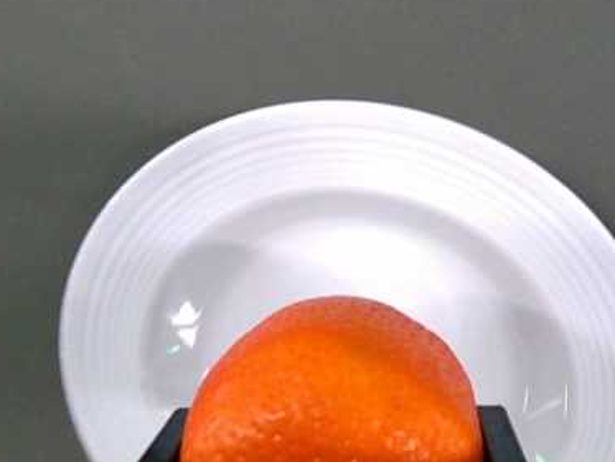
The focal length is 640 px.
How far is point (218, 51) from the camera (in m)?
0.231
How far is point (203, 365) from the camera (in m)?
0.259
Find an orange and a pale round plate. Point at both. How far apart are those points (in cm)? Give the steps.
Orange: pixel (332, 456), depth ≈ 12.0 cm
Pale round plate: pixel (281, 205), depth ≈ 22.9 cm
Offset across the image ≈ 5.6 cm
Depth offset = 22.9 - 12.0 = 10.9 cm
Total distance = sqrt(offset across the image^2 + depth offset^2) = sqrt(5.6^2 + 10.9^2) = 12.3 cm
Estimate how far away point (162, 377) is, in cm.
25.5
